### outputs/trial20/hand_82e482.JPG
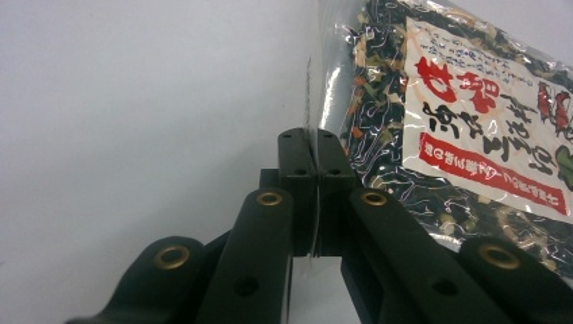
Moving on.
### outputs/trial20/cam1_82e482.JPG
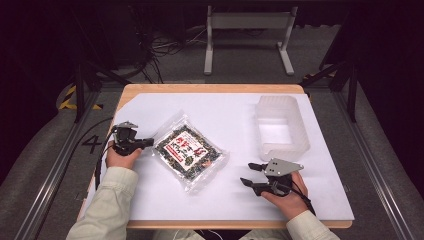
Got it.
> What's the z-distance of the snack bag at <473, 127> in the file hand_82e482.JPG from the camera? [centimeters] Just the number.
13.5
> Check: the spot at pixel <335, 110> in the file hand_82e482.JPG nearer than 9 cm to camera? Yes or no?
No.
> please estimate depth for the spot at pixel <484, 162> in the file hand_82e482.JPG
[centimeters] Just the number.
12.8
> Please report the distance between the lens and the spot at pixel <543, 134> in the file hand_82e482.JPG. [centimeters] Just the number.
14.9
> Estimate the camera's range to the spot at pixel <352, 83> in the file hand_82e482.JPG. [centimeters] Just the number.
13.2
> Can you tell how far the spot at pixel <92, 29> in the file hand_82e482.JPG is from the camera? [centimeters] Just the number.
12.7
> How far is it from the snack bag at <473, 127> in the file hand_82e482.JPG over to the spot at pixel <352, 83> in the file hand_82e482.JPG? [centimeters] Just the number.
6.1
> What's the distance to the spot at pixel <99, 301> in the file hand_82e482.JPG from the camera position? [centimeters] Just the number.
8.8
